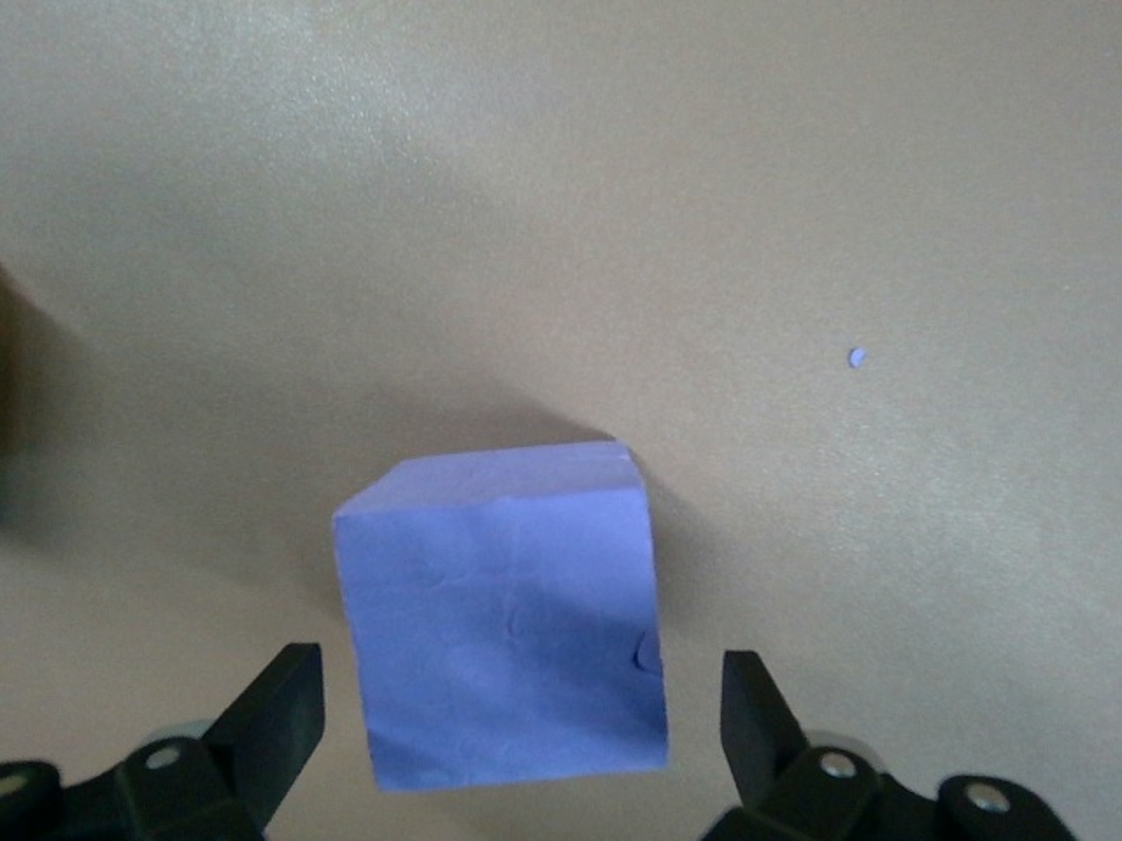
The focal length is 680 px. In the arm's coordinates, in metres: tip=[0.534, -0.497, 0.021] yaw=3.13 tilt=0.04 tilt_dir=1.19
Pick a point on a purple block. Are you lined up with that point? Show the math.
Purple block: pixel (497, 570)
Where the gripper would land: (523, 684)
Error right in the image: about -0.001 m
Error up in the image: about 0.039 m
Image right, in the arm's axes = (cos(yaw), sin(yaw)) = (cos(3.13), sin(3.13)) = (-1.000, 0.012)
Image up, in the arm's axes = (-sin(yaw), cos(yaw)) = (-0.012, -1.000)
Move = error right * image right + error up * image up = -0.001 * (-1.000, 0.012) + 0.039 * (-0.012, -1.000) = (0.001, -0.039) m
Target = tip + move = (0.534, -0.497) + (0.001, -0.039) = (0.535, -0.536) m
Distance to move = sqrt(0.001^2 + (-0.039)^2) = 0.039 m
Lined up (within 0.02 m)? 0.039 >= 0.02, so no
